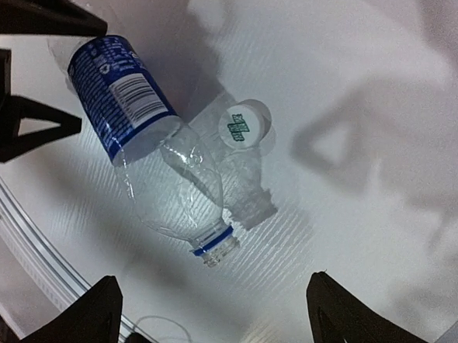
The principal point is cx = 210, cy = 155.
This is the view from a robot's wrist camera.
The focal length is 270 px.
In centimetres, what are the coordinates of the blue label in a camera-aligned frame (x forward, y left, z up) whose origin is the gripper's fingertip point? (5.3, 5.3, 8.6)
Locate the bottle relative to the gripper fingertips. Express the answer as x, y, z in centimetres on the camera axes x forward, y left, z up. (5.2, 2.7, 4.8)
